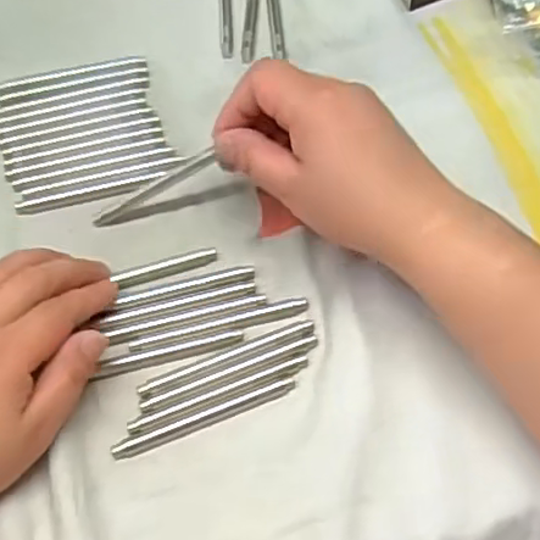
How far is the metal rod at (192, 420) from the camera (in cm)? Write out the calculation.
Edge pixels: (111, 454), (295, 384)
Real size ~ 9.6 cm
Size in the image = sqrt((295 - 111)**2 + (454 - 384)**2) = 197 px
Focal length ~ 750 px
Distance from the camera = focal length * real size / size in the image = 750 * 9.6 / 197 = 36.5 cm
